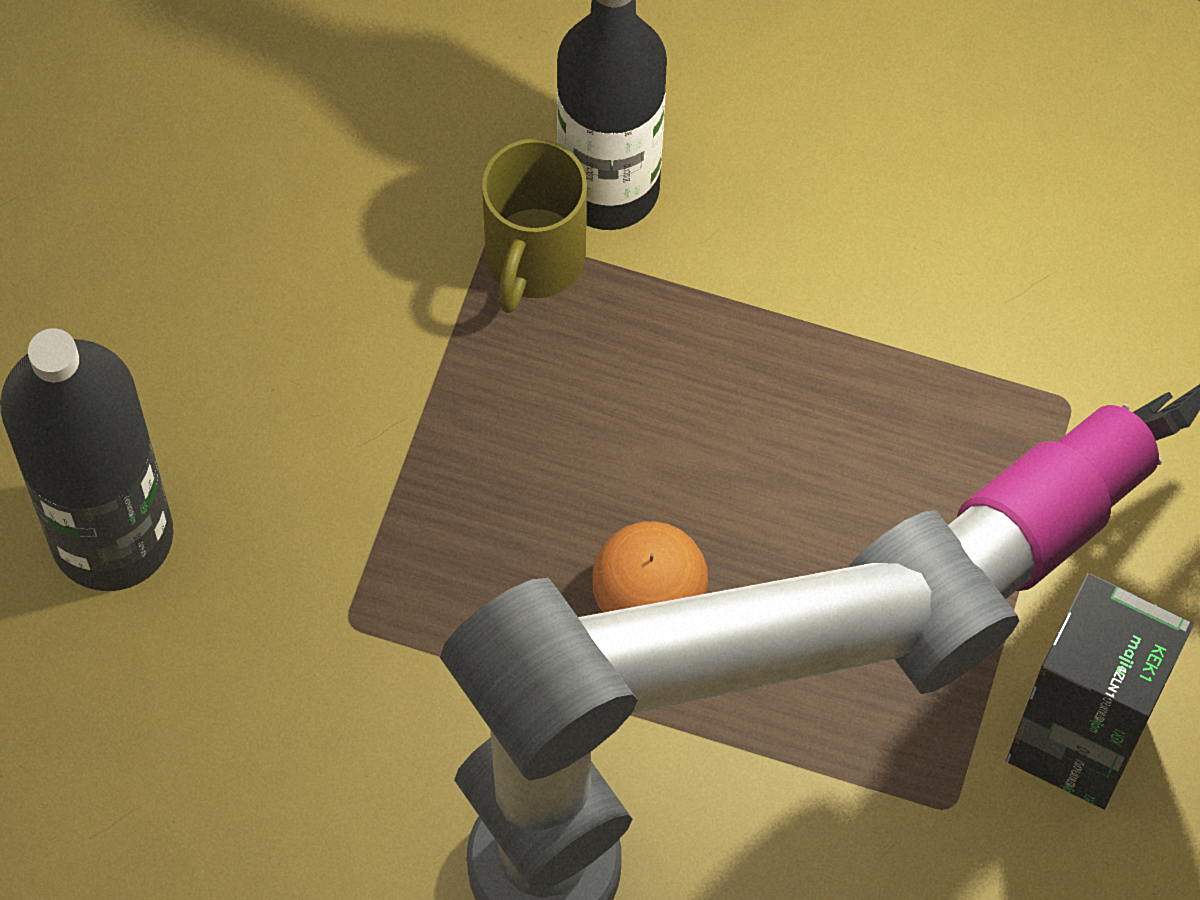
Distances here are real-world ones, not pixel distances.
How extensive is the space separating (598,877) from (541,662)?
39.9 cm

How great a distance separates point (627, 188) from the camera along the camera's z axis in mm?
2514

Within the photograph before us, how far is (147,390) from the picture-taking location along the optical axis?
2.52m

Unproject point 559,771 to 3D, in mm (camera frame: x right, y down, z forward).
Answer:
(-24, 192, 2090)

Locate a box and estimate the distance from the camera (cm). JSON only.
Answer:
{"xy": [1097, 690], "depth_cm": 222.5}

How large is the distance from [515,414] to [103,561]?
1.042ft

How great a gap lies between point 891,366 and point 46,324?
2.011 ft

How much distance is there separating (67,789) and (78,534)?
181mm

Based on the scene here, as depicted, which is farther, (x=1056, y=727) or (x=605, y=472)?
(x=605, y=472)

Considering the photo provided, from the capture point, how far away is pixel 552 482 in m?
2.49

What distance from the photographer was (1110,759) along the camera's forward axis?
2314 mm

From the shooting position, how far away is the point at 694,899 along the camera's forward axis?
2.37 m

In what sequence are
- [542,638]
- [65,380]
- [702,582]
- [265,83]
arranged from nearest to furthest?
[542,638]
[65,380]
[702,582]
[265,83]

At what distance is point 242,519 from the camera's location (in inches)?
97.61

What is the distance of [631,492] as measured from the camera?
8.168 feet

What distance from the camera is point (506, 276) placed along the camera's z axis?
8.067 feet

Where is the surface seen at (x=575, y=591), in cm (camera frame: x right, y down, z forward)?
(-1.7, 9.9, 246.0)

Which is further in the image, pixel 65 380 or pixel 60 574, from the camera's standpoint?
pixel 60 574
